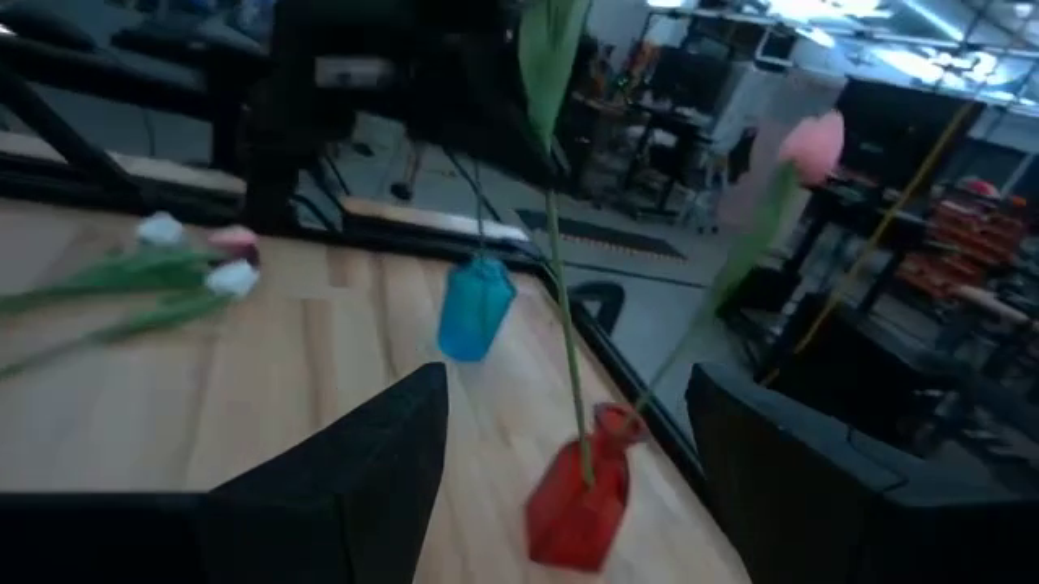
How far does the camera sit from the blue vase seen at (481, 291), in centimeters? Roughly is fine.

Looks like 50 centimeters.

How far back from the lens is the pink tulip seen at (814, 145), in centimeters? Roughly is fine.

It's roughly 31 centimeters from the lens.

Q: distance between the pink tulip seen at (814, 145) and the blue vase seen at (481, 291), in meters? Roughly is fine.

Looks like 0.30 meters.

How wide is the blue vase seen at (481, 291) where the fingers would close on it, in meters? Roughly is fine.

Just about 0.06 meters.

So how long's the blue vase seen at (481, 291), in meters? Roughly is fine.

0.10 meters, roughly.

